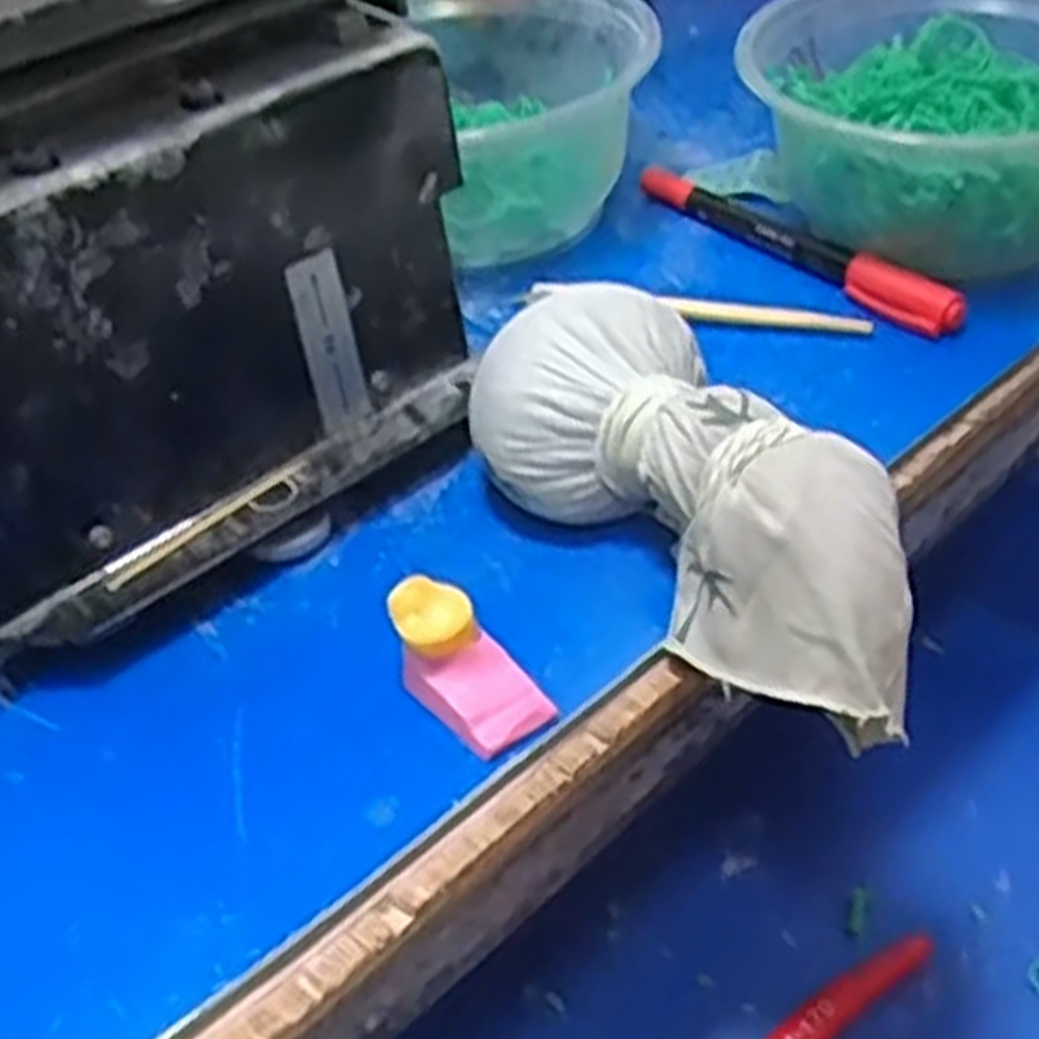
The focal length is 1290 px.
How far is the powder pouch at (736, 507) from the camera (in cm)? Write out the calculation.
Edges: (480, 358), (906, 674)
Physical span parallel to the image plane ≈ 13.2 cm
Span in pixels = √((906 − 480)² + (674 − 358)²) = 530 px
Depth = focal length × physical span / span in pixels = 1290 × 13.2 / 530 = 32.1 cm
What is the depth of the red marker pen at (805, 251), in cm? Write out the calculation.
Edges: (642, 190), (962, 322)
Physical span parallel to the image plane ≈ 11.6 cm
Span in pixels = √((962 − 642)² + (322 − 190)²) = 346 px
Depth = focal length × physical span / span in pixels = 1290 × 11.6 / 346 = 43.2 cm
